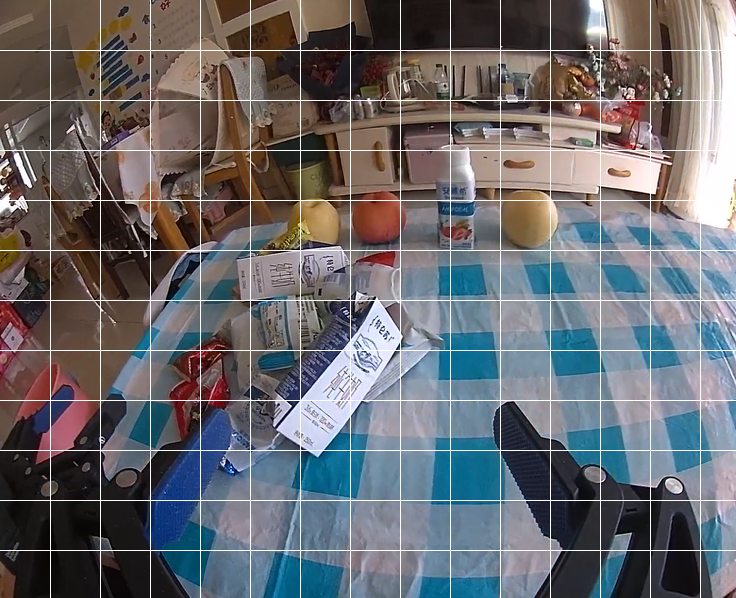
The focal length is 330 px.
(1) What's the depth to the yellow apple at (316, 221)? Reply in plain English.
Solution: Depth: 0.442 metres.
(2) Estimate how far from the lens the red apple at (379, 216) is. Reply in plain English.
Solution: I'd estimate 0.436 metres.
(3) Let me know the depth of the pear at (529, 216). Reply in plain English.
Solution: 0.370 metres from the camera.
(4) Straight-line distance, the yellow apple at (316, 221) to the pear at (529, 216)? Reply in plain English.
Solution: Close to 0.286 metres.
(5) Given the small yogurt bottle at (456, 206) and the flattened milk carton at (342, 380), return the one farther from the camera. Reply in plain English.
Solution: That would be the small yogurt bottle.
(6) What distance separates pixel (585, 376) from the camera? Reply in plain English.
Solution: Roughly 0.246 metres from the viewpoint.
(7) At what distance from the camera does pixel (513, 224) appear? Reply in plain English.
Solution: Its depth is about 0.390 metres.
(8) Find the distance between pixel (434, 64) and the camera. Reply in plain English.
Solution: Roughly 1.286 metres from the viewpoint.
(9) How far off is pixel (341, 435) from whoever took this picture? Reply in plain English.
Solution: It's about 0.257 metres away.
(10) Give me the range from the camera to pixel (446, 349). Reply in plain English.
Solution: The camera is 0.307 metres from pixel (446, 349).
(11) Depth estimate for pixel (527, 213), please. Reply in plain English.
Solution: 0.370 metres from the camera.
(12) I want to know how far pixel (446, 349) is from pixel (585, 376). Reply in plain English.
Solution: Close to 0.141 metres.
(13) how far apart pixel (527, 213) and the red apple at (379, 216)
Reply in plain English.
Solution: About 0.199 metres.
